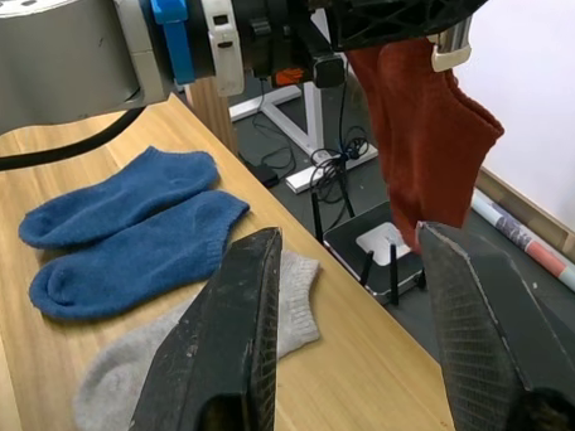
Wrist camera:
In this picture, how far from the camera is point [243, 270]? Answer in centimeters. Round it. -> 8
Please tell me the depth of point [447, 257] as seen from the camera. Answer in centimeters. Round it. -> 9
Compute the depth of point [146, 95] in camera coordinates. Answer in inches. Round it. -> 8
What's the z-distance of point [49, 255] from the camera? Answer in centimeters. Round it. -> 44
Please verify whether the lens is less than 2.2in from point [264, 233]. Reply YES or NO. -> NO
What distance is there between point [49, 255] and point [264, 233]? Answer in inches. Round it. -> 16
